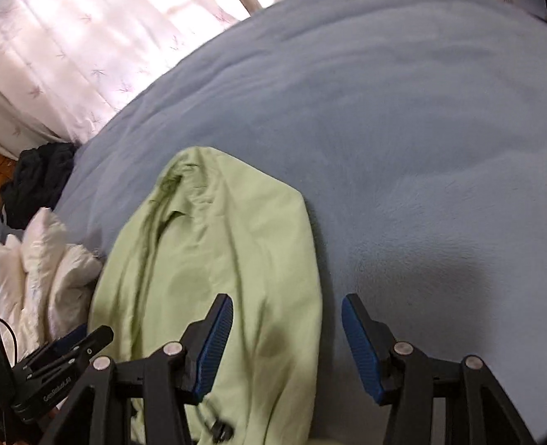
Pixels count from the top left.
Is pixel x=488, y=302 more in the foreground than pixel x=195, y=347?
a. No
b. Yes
a. No
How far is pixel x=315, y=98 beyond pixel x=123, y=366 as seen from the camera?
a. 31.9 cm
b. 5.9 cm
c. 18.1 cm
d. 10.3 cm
c. 18.1 cm
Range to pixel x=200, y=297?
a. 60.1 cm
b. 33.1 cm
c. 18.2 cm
c. 18.2 cm
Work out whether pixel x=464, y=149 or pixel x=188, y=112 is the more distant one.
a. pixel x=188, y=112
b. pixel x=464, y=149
a. pixel x=188, y=112
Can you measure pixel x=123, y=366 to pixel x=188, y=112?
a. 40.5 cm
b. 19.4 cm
a. 40.5 cm
